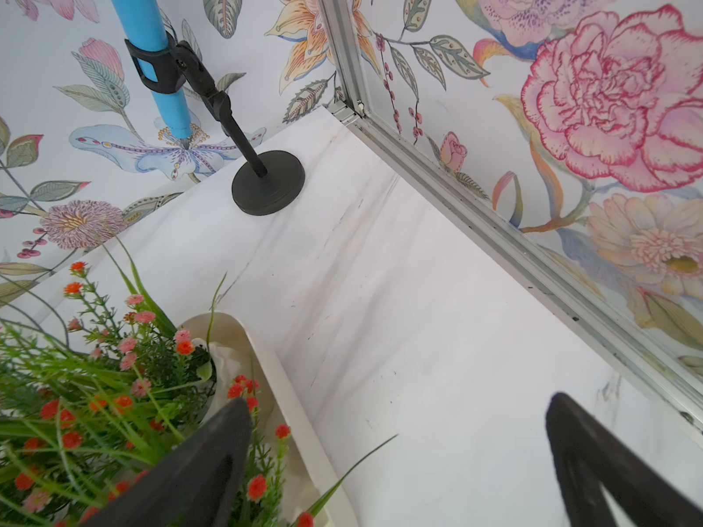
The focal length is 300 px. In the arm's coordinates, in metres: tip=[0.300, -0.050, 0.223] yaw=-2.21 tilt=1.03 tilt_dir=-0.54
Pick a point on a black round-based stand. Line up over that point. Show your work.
Black round-based stand: pixel (264, 194)
Where the gripper would land: (433, 441)
Gap right in the image ≈ -0.225 m
Gap up in the image ≈ 0.284 m
Image right, in the arm's axes = (cos(yaw), sin(yaw)) = (cos(-2.21), sin(-2.21)) = (-0.597, -0.803)
Image up, in the arm's axes = (-sin(yaw), cos(yaw)) = (0.803, -0.597)
Move = gap right · image right + gap up · image up = -0.225 · (-0.597, -0.803) + 0.284 · (0.803, -0.597) = (0.362, 0.011) m
Target = tip + move = (0.300, -0.050) + (0.362, 0.011) = (0.662, -0.039) m
Distance to move = √(0.362² + 0.011²) = 0.362 m
Lined up to begin with (within 0.02 m)? 0.362 ≥ 0.02, so no
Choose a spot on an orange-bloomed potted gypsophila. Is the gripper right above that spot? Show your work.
Orange-bloomed potted gypsophila: pixel (85, 418)
Where the gripper would land: (433, 441)
Gap right in the image ≈ -0.187 m
Gap up in the image ≈ 0.005 m
Image right, in the arm's axes = (cos(yaw), sin(yaw)) = (cos(-2.21), sin(-2.21)) = (-0.597, -0.803)
Image up, in the arm's axes = (-sin(yaw), cos(yaw)) = (0.803, -0.597)
Move = gap right · image right + gap up · image up = -0.187 · (-0.597, -0.803) + 0.005 · (0.803, -0.597) = (0.116, 0.147) m
Target = tip + move = (0.300, -0.050) + (0.116, 0.147) = (0.416, 0.097) m
Distance to move = √(0.116² + 0.147²) = 0.187 m
Lined up (within 0.02 m)? 0.187 ≥ 0.02, so no
